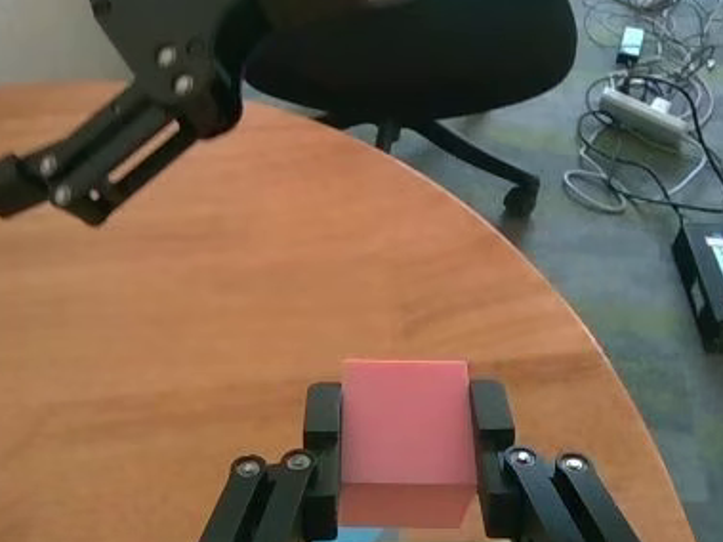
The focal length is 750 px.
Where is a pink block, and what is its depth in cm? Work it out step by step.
Position in the image: (409, 434)
Edge pixels: (408, 363), (408, 525)
Size in pixels = 525 - 363 = 162 px
Real size: about 3.7 cm
Depth = focal length * real size / size in pixels = 750 * 3.7 / 162 = 17.1 cm
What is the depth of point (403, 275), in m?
0.357
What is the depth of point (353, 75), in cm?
108.1
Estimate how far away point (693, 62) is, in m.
1.799
